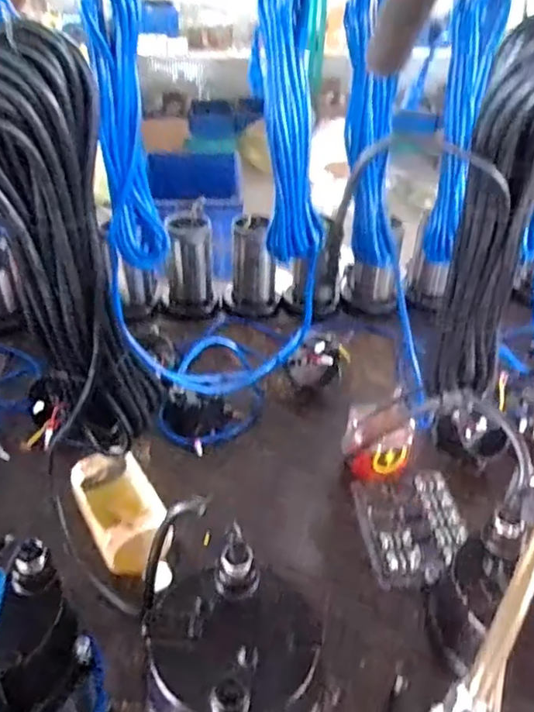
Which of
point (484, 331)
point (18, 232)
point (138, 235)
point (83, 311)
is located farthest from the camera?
point (138, 235)

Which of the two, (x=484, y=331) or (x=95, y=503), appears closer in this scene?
(x=484, y=331)

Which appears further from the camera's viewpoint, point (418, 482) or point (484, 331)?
point (418, 482)

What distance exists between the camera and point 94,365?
0.50m

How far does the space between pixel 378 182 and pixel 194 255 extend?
496mm

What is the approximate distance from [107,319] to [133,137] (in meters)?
0.34

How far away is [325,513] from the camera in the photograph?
90.5cm

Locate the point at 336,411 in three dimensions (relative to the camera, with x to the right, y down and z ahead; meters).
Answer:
(0.124, 0.100, 1.096)

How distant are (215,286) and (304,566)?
0.62 meters

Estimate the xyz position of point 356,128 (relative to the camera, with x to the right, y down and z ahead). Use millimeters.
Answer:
(113, -287, 772)

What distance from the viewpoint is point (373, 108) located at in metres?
0.76

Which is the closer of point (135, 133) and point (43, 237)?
point (43, 237)

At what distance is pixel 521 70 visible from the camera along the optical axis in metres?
0.39

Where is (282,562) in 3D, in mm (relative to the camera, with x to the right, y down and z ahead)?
(21, 278, 830)

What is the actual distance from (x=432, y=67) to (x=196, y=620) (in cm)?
81.1

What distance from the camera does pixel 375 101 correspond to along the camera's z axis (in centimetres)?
75.2

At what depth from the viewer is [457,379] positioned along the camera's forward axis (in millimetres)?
587

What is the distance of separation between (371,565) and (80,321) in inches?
21.60

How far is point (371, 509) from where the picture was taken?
0.90 metres

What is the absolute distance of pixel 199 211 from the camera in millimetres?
1201

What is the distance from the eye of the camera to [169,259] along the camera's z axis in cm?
121.2

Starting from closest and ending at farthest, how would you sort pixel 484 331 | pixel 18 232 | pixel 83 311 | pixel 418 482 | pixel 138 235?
pixel 18 232
pixel 83 311
pixel 484 331
pixel 138 235
pixel 418 482

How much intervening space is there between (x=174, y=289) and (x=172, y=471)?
441mm
